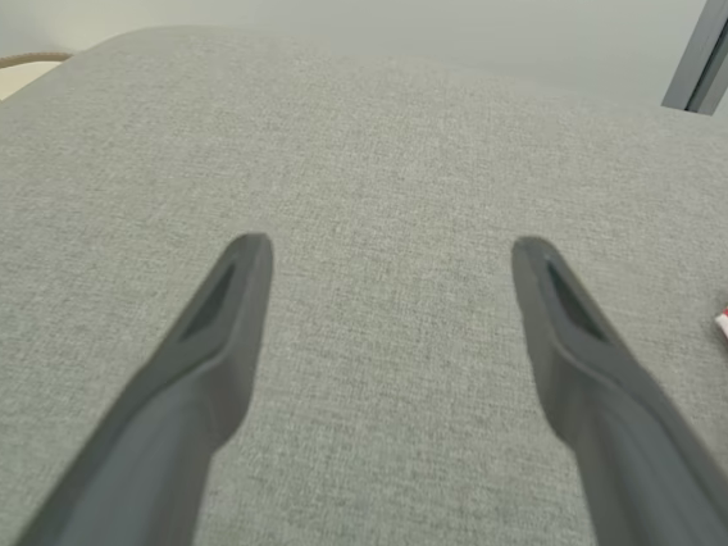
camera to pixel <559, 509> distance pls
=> 19.3 centimetres
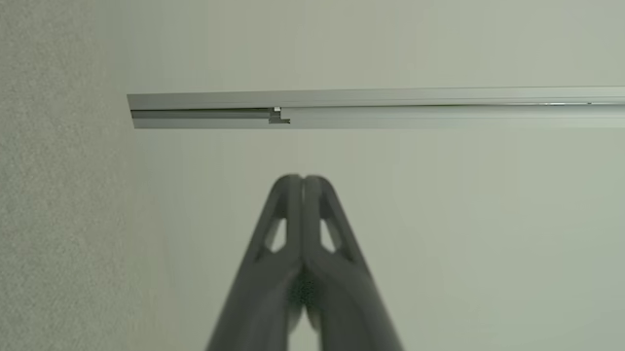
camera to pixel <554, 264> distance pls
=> 94.6 centimetres
